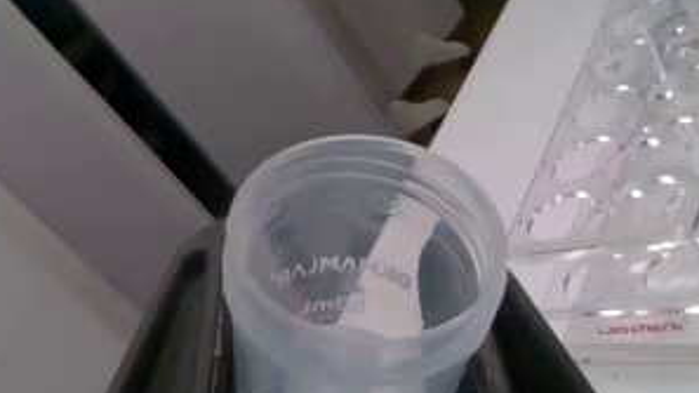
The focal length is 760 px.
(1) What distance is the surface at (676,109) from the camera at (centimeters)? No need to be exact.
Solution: It's 36 cm away.
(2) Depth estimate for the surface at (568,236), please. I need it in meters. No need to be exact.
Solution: Approximately 0.33 m.
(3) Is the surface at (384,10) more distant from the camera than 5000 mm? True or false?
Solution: false
